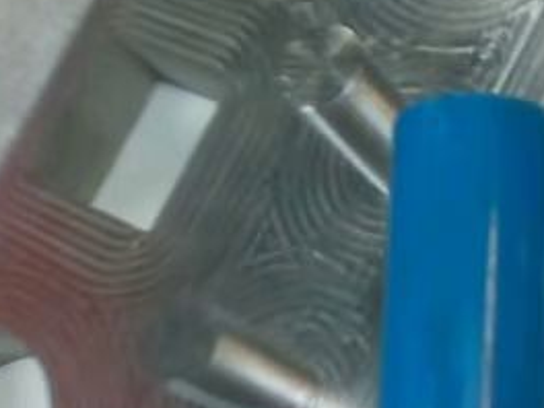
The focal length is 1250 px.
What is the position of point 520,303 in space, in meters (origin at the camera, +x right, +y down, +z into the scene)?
(0.020, 0.008, 0.100)

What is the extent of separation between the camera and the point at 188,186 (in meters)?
0.282

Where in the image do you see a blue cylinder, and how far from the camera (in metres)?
(474, 392), 0.098 metres

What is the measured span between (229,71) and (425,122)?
7.31 inches

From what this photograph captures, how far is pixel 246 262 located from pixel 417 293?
168 millimetres

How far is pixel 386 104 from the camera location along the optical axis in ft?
0.768

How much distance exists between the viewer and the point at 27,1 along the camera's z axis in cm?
40.6

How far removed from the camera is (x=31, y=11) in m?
0.404

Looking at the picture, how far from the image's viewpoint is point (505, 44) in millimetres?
259

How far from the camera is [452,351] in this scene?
3.90 inches

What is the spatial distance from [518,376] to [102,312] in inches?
7.53

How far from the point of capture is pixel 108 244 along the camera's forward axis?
0.287m

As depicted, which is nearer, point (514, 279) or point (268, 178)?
point (514, 279)

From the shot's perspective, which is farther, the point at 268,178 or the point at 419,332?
the point at 268,178

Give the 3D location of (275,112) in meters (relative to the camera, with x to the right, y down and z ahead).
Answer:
(0.001, -0.020, 0.278)

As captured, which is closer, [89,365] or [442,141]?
[442,141]

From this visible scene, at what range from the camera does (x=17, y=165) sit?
1.004 feet
